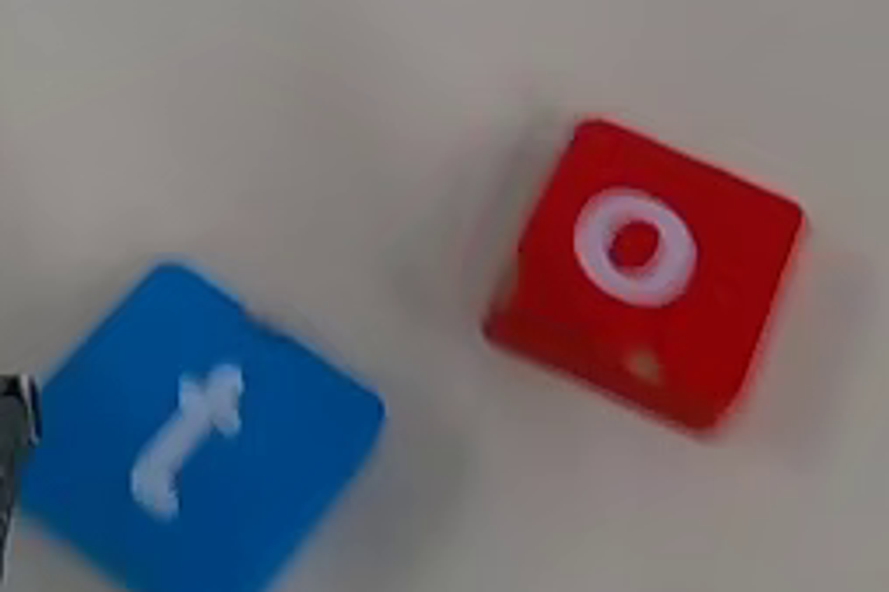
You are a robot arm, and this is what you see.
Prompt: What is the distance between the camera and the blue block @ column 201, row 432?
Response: Approx. 15.7 centimetres

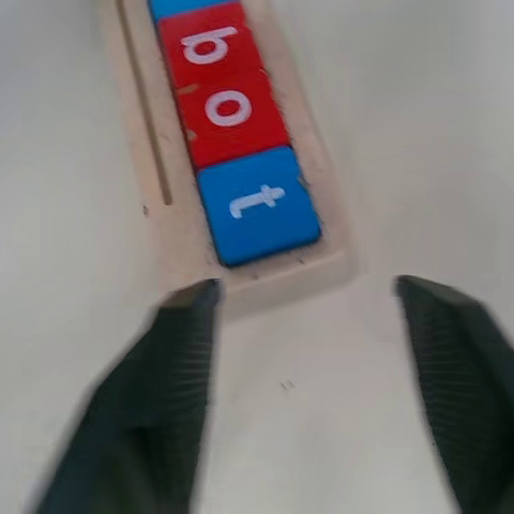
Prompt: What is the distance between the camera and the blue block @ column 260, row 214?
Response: Approx. 12.2 centimetres

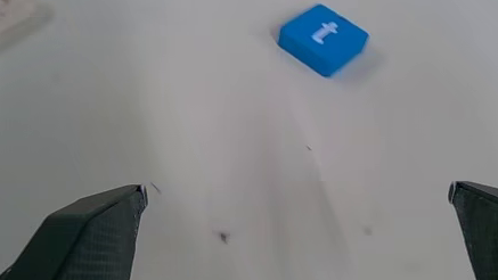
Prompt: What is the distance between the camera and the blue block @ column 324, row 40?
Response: Approx. 21.9 centimetres

